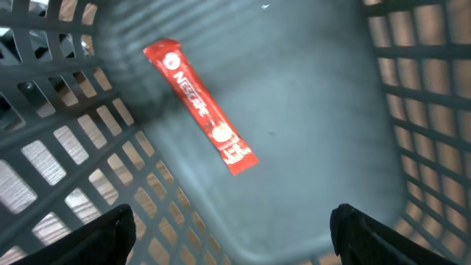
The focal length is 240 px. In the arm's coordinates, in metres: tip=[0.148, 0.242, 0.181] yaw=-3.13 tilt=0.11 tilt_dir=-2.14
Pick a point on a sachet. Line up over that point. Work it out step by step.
Sachet: at (200, 105)
Spot straight below the gripper: (226, 110)
Error right in the picture ≈ -0.026 m
Error up in the picture ≈ 0.005 m
Picture right, in the arm's axes = (cos(yaw), sin(yaw)) = (cos(-3.13), sin(-3.13)) = (-1.000, -0.012)
Picture up, in the arm's axes = (-sin(yaw), cos(yaw)) = (0.012, -1.000)
Move = error right * picture right + error up * picture up = -0.026 * (-1.000, -0.012) + 0.005 * (0.012, -1.000) = (0.026, -0.005) m
New position = tip + move = (0.148, 0.242) + (0.026, -0.005) = (0.174, 0.237) m
Distance to move = sqrt(0.026^2 + (-0.005)^2) = 0.026 m
Already lined up (within 0.02 m)? 0.026 >= 0.02, so no
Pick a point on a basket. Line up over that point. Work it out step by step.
Basket: at (59, 147)
Spot straight below the gripper: (226, 110)
Error right in the picture ≈ -0.104 m
Error up in the picture ≈ 0.004 m
Picture right, in the arm's axes = (cos(yaw), sin(yaw)) = (cos(-3.13), sin(-3.13)) = (-1.000, -0.012)
Picture up, in the arm's axes = (-sin(yaw), cos(yaw)) = (0.012, -1.000)
Move = error right * picture right + error up * picture up = -0.104 * (-1.000, -0.012) + 0.004 * (0.012, -1.000) = (0.104, -0.003) m
New position = tip + move = (0.148, 0.242) + (0.104, -0.003) = (0.252, 0.239) m
Distance to move = sqrt(0.104^2 + (-0.003)^2) = 0.104 m
Already lined up (within 0.02 m)? 0.104 >= 0.02, so no
